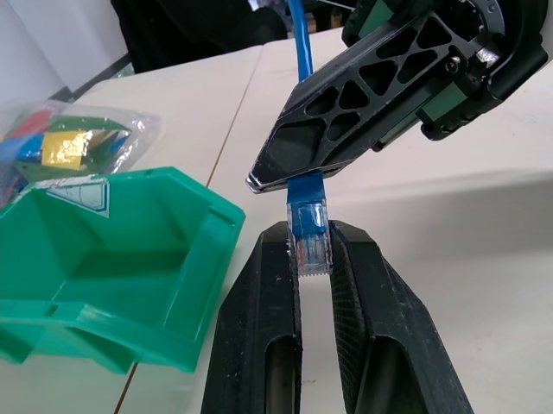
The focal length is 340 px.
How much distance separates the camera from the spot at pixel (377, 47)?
95 mm.
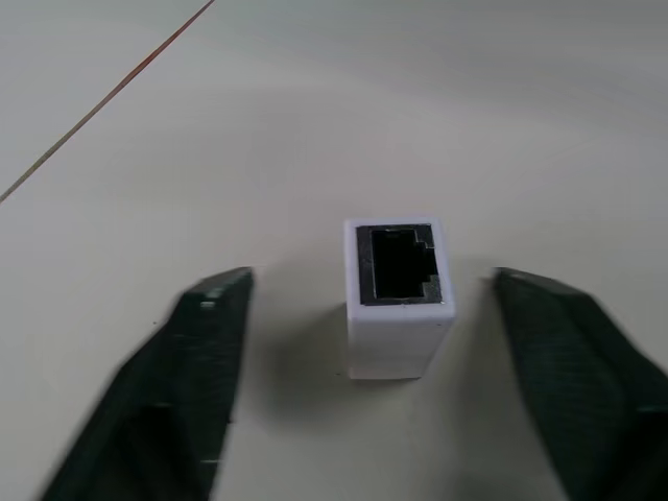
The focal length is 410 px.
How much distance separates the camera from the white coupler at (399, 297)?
82 mm.
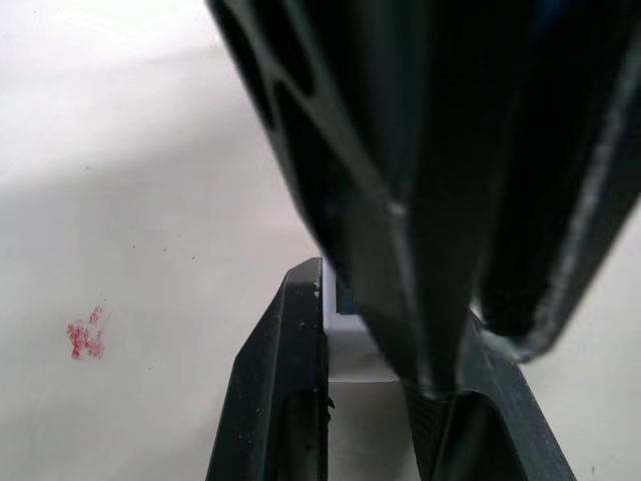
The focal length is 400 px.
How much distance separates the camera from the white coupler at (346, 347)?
75 mm.
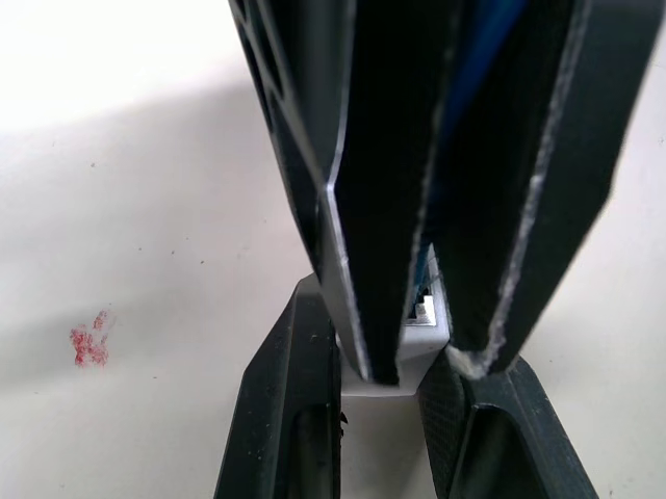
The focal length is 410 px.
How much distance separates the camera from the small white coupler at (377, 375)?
56 mm.
